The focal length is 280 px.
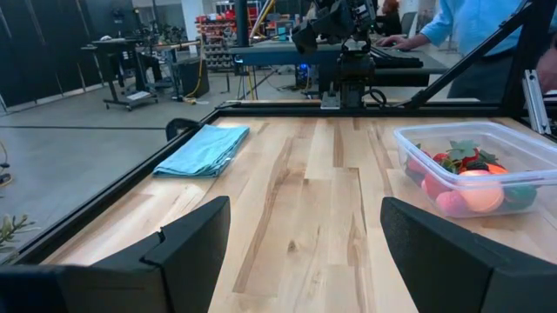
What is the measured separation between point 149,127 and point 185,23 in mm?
2554

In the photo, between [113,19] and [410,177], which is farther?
[113,19]

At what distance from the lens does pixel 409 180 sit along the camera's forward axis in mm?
454

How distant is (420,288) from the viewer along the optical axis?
82 millimetres

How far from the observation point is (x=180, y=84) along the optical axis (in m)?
3.901

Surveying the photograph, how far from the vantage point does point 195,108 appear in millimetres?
3648

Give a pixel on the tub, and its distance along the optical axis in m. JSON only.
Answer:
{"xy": [452, 143], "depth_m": 0.489}

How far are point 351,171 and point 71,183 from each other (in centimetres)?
239.6

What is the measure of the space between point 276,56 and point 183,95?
3288mm

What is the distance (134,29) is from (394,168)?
4466 millimetres

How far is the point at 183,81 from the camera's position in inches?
153.41

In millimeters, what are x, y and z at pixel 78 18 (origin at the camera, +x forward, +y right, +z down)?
(3881, -2817, -1959)

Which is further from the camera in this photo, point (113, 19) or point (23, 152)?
point (113, 19)

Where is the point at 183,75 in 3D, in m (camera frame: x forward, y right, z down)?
(3.861, -1.344, -1.155)

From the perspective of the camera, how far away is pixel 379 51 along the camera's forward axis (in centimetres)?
109.0

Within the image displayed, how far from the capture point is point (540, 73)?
2.058ft

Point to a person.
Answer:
(474, 22)

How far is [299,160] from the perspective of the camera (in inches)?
21.20
